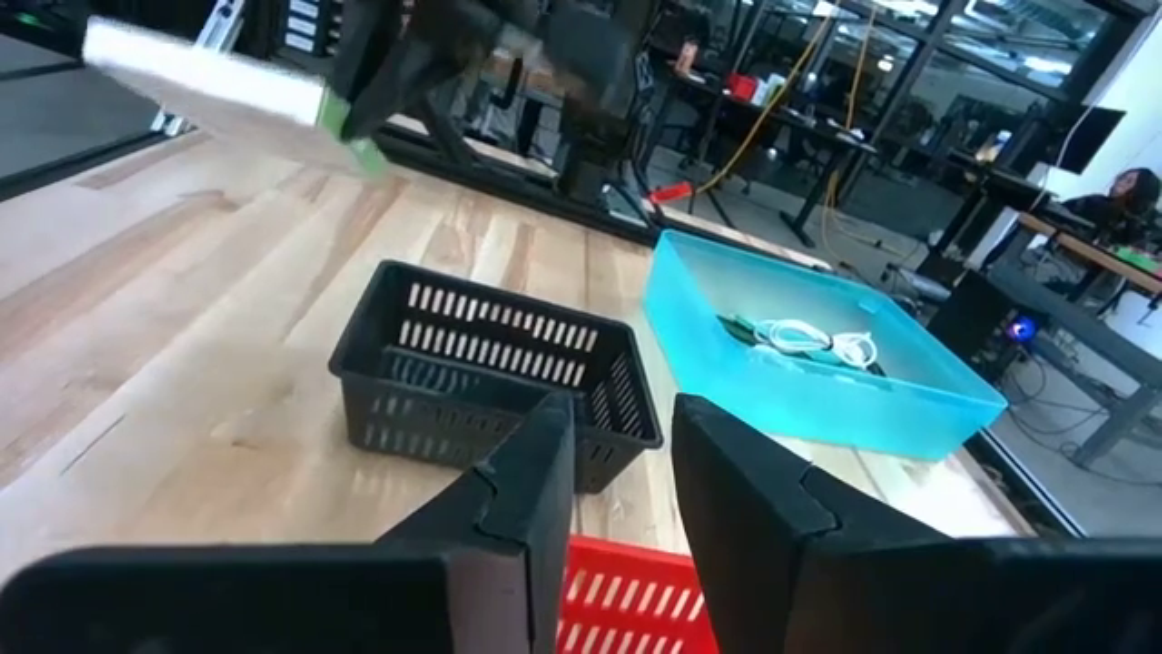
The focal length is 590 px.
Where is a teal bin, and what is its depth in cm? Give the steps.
Position in the image: (910, 411)
Opposite edges: (647, 311), (1000, 410)
Size in the image = √((1000 - 647)² + (410 - 311)²) = 367 px
Real size ≈ 27.7 cm
Depth = focal length × real size / size in the image = 590 × 27.7 / 367 = 44.5 cm
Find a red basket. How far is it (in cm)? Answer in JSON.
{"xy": [630, 607], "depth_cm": 22.2}
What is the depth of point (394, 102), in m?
0.256
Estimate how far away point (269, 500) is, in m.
0.247
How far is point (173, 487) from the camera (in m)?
0.237
